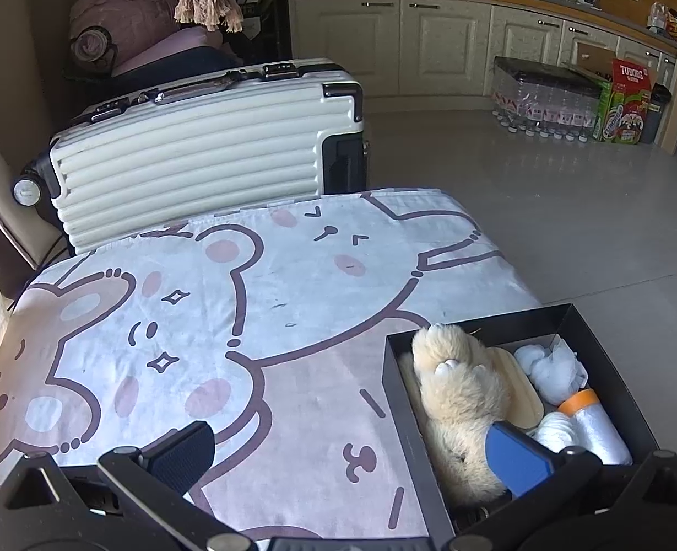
With the spot at pixel (554, 333) as zero, what's the depth of the spot at pixel (178, 68) (cm)? -> about 21.7 centimeters
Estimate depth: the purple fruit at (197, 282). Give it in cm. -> no purple fruit visible
Where in the image do you see the cloth-covered table, and how far from the camera (in cm)? -> (252, 313), 45.2 centimeters
